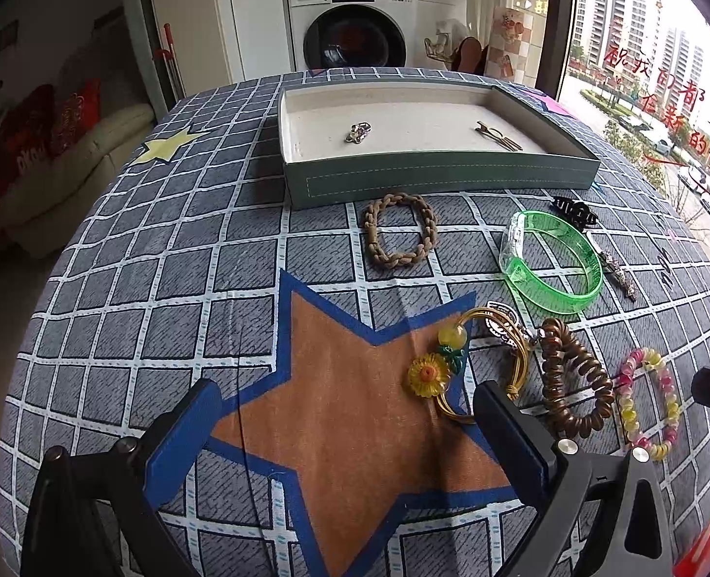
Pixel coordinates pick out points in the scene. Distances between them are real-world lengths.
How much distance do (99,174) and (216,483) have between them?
114.7 centimetres

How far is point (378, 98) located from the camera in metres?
0.320

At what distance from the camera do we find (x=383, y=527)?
8.8 cm

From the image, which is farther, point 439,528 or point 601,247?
point 601,247

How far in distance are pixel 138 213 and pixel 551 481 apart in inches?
12.30

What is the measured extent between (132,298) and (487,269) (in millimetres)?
220

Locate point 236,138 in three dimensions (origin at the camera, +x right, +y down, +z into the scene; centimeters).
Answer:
(-12.9, -16.7, 28.5)

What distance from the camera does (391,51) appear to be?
998mm

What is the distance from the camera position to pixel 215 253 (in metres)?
0.172

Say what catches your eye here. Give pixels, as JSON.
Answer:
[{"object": "yellow flower hair tie", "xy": [445, 366]}]

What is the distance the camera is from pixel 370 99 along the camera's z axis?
32.0 centimetres

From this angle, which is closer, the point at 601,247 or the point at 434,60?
the point at 601,247

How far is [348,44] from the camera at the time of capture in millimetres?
1030

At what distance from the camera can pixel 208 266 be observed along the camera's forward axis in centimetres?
16.7

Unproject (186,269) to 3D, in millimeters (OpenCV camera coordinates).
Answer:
(-105, -12, 166)

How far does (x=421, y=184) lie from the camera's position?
0.197 m

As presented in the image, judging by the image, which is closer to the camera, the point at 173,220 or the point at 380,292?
the point at 380,292

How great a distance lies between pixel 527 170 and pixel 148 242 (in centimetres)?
29.8
